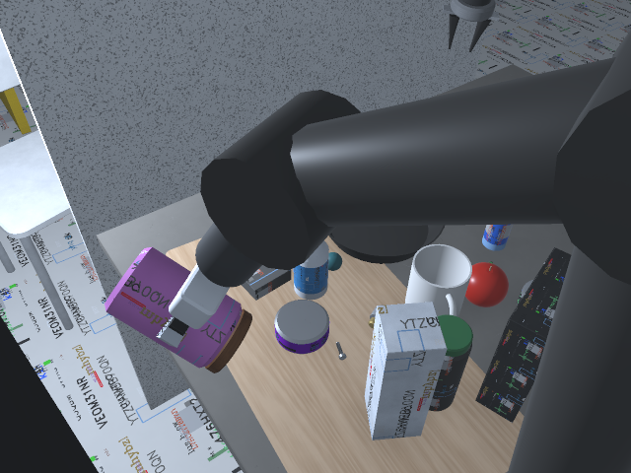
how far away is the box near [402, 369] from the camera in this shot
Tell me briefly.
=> Approximately 65.2 centimetres.
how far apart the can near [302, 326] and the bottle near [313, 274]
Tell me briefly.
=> Approximately 8.7 centimetres.
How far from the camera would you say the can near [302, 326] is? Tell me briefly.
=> About 86.7 centimetres.
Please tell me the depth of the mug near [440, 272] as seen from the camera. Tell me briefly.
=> Depth: 94.7 centimetres.
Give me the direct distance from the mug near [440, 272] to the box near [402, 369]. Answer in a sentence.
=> My estimate is 32.7 centimetres.
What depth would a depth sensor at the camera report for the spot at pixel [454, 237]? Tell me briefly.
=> About 105.6 centimetres from the camera.
